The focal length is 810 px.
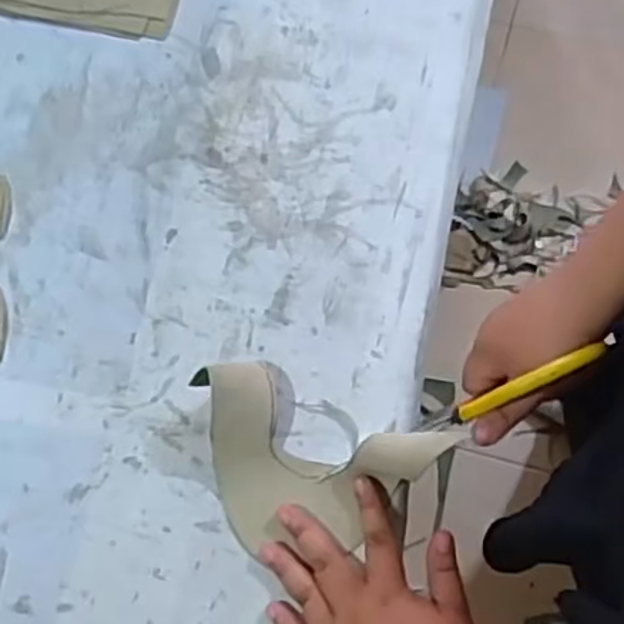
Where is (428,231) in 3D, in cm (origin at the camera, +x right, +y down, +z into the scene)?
(9.0, -6.2, 61.6)

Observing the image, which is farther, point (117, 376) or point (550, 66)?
point (550, 66)

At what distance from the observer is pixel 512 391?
503 mm

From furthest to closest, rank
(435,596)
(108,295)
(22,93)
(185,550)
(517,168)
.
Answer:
(517,168) → (22,93) → (108,295) → (185,550) → (435,596)

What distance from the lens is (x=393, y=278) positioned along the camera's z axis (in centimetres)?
60.9

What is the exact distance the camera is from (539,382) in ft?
1.619

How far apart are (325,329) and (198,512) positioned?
0.510 ft

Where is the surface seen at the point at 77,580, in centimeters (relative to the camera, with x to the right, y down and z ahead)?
(-15.7, 18.2, 58.2)

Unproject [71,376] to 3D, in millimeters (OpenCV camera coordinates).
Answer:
(-175, 47, 627)

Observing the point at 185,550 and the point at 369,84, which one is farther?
the point at 369,84

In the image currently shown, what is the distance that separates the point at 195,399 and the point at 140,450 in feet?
0.171

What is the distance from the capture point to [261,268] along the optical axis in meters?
0.630

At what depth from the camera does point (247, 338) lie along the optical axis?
0.617 m

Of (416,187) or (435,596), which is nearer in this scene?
(435,596)

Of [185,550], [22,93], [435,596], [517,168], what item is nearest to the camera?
[435,596]

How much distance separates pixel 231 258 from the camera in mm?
637

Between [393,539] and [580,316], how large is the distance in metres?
0.192

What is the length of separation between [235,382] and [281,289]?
90 millimetres

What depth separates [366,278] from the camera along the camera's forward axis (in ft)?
2.007

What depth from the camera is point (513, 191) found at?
4.630ft

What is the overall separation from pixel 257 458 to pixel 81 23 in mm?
410

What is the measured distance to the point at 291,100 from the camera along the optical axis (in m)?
0.665

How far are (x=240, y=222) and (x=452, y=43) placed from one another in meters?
0.232
